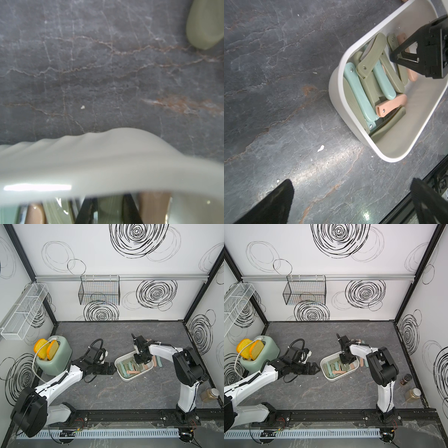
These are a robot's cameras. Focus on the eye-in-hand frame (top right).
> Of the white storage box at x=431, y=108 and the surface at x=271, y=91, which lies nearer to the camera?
The surface at x=271, y=91
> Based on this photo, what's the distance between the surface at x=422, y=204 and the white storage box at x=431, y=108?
18.8 cm
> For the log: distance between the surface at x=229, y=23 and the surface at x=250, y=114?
9.3 cm
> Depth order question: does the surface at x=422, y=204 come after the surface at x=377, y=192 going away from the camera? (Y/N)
N
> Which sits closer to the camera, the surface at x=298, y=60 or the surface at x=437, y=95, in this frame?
The surface at x=298, y=60
